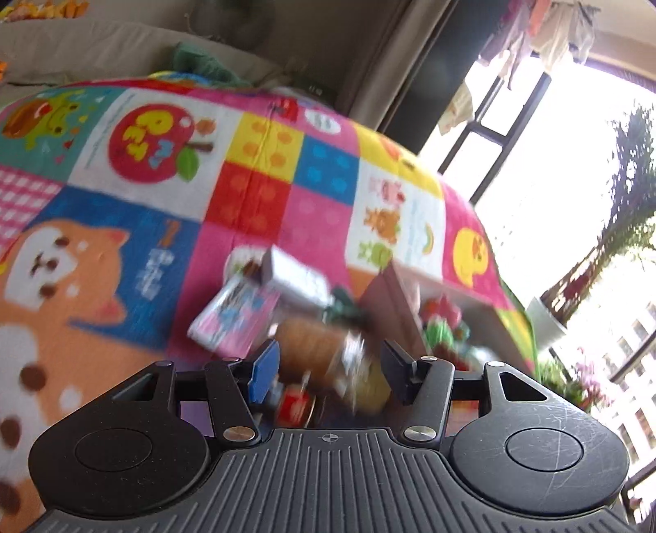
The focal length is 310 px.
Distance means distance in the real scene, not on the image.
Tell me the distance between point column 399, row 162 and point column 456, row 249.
about 19.8 centimetres

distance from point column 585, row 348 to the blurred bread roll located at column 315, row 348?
about 166.7 centimetres

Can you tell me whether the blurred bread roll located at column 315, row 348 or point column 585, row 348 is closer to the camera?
the blurred bread roll located at column 315, row 348

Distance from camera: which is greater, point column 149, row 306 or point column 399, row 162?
point column 399, row 162

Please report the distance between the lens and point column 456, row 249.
about 55.7 centimetres

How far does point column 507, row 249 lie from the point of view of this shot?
about 227.9 centimetres

